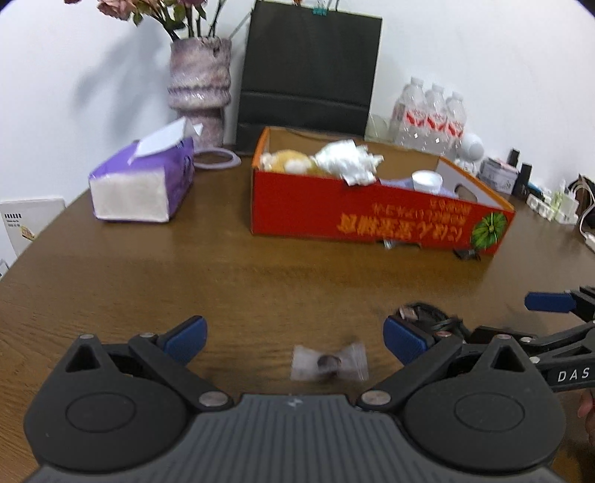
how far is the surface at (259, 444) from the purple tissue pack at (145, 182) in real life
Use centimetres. Best guess: 27.3 centimetres.
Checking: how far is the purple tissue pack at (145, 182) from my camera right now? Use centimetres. 24.9 centimetres, roughly.
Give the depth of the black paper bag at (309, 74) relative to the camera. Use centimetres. 44.2 centimetres, roughly.
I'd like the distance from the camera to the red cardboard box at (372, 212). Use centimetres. Approximately 26.4 centimetres.
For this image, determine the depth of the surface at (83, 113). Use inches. Approximately 19.7 inches.
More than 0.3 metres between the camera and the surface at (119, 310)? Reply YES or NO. NO
